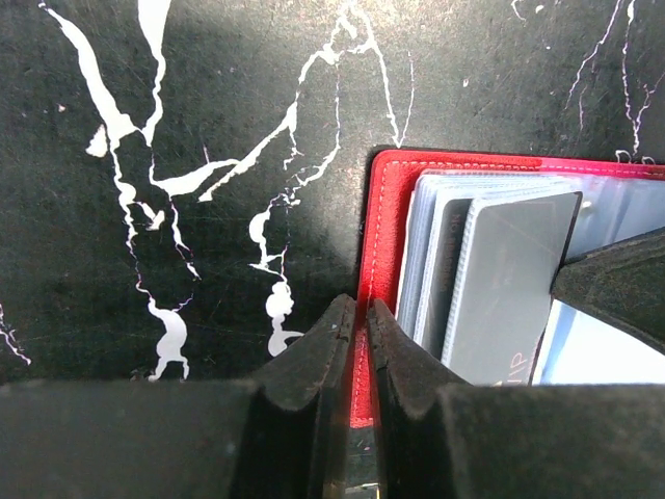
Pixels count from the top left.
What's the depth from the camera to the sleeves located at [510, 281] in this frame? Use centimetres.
14.9 centimetres
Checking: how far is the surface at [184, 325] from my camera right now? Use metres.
0.140 metres
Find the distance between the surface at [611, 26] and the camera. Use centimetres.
13.2 centimetres
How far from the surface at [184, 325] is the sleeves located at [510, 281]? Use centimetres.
10.7 centimetres
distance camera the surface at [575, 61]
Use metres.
0.134 metres
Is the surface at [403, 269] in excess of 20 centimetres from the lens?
No
